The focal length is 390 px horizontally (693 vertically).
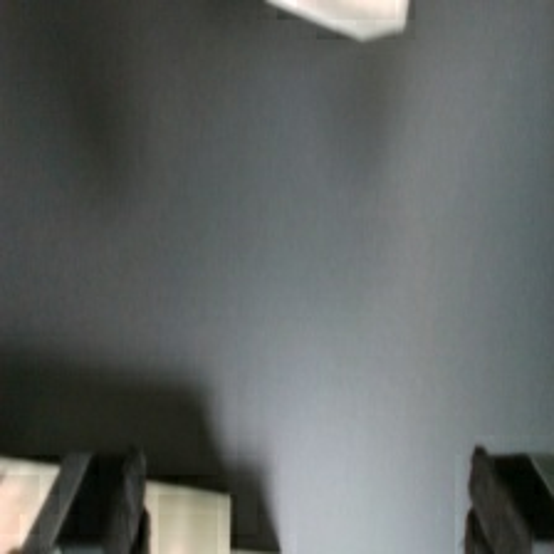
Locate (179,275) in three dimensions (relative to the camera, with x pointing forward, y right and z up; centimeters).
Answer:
(12.2, -3.2, -0.1)

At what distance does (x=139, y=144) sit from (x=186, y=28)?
0.077 ft

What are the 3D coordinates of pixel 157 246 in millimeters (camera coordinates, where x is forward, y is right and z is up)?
(120, -38, 5)

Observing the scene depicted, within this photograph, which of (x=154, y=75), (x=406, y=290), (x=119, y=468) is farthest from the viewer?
(x=406, y=290)

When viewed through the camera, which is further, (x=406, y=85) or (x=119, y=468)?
(x=406, y=85)

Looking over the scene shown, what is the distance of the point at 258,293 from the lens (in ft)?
0.416

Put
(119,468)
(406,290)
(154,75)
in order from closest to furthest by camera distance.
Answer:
(119,468) < (154,75) < (406,290)

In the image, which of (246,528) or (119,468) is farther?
(246,528)

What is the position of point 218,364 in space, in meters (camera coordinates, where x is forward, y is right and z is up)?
(0.129, -0.020, -0.017)

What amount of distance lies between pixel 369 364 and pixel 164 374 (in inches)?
2.72

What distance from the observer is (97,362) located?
0.123 m

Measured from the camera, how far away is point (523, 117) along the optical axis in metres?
0.128

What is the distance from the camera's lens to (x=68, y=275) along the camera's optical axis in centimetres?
11.8

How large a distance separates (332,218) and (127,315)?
6.7 cm

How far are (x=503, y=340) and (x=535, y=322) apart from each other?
1.2 cm

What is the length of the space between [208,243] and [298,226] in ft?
0.093

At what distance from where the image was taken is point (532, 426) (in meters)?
0.147

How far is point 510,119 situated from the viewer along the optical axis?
0.128 metres

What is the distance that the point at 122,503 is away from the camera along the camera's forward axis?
73mm

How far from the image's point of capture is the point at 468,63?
123mm

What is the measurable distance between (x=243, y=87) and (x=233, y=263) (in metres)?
0.031

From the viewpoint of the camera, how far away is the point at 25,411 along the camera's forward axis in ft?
0.405

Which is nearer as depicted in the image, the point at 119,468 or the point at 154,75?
the point at 119,468
